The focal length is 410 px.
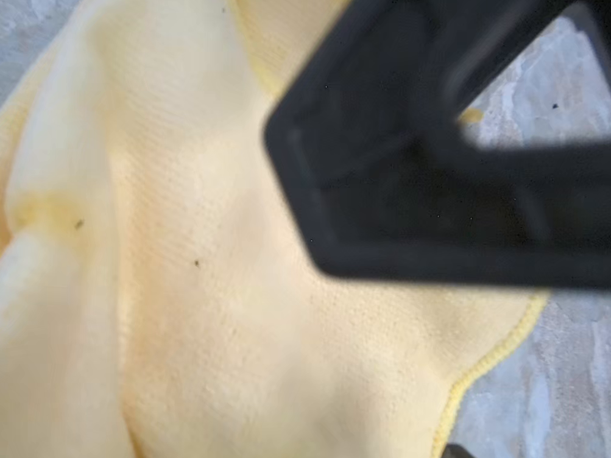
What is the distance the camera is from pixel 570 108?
0.760 ft

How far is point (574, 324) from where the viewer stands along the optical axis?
0.636ft

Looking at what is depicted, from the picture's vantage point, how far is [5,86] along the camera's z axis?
0.337ft

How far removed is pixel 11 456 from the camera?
0.059 metres

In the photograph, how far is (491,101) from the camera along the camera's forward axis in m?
0.202

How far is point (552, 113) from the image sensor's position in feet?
0.732

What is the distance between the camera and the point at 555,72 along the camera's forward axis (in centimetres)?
23.3

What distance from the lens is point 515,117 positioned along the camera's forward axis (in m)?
0.208
